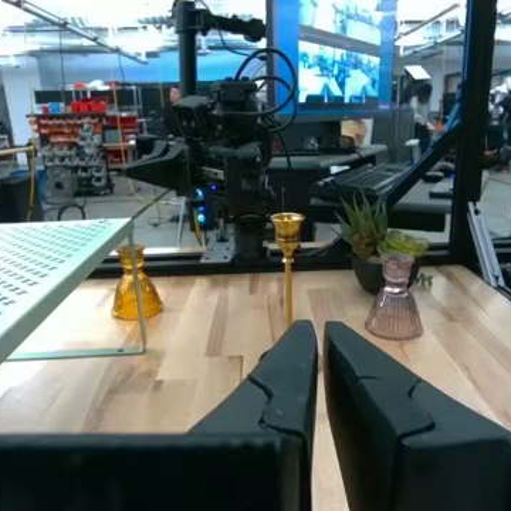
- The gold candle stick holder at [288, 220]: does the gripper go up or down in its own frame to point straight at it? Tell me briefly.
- The gripper should go down.
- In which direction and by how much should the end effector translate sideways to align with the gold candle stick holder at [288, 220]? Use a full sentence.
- The sideways correction needed to align the end effector with the gold candle stick holder at [288, 220] is 2 mm left.
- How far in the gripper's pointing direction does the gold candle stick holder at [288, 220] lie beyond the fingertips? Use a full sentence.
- The axial distance from the jaws to the gold candle stick holder at [288, 220] is 296 mm.
